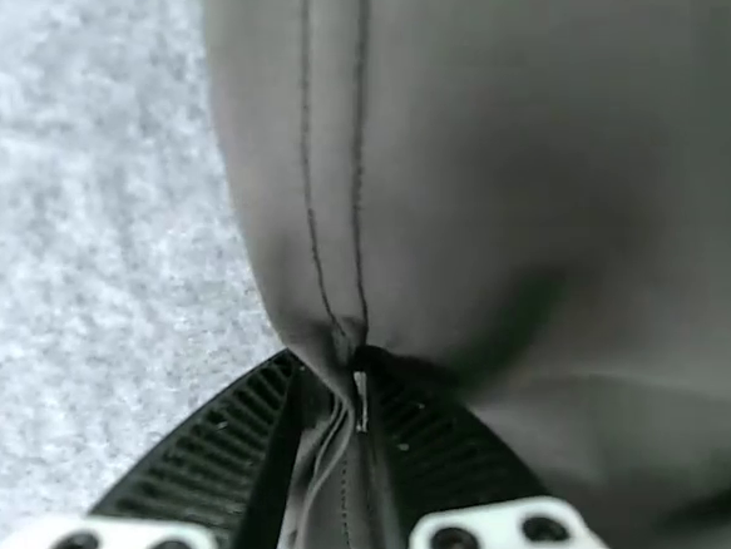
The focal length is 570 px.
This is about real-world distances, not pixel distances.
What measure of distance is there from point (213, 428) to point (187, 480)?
1.2cm

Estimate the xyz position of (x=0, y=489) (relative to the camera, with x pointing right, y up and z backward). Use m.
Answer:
(-0.085, -0.050, -0.132)

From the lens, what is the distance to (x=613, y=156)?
0.09 m

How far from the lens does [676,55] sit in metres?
0.08

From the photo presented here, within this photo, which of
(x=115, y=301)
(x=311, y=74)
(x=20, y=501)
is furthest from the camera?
(x=20, y=501)

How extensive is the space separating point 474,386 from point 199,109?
0.08 m

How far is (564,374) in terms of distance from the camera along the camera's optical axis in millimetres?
119

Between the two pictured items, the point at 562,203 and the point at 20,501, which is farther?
the point at 20,501

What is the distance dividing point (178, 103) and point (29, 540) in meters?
0.06

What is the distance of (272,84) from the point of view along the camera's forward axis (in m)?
0.08

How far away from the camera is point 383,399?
10.5 cm

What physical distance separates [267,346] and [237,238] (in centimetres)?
2.4

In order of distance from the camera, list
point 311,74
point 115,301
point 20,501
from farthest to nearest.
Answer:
point 20,501 > point 115,301 > point 311,74

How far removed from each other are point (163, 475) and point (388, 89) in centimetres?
6.7

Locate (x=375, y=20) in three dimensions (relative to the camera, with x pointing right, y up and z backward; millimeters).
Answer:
(1, 35, -78)

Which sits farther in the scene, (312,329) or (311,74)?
(312,329)

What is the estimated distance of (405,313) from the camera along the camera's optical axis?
109mm

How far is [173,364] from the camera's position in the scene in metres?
0.11

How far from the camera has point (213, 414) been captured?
99 mm

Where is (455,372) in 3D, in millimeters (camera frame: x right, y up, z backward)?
(19, -20, -118)

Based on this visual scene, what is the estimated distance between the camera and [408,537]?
0.248ft

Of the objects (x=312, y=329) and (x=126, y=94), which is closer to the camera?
(x=126, y=94)

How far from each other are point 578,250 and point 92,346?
0.303ft
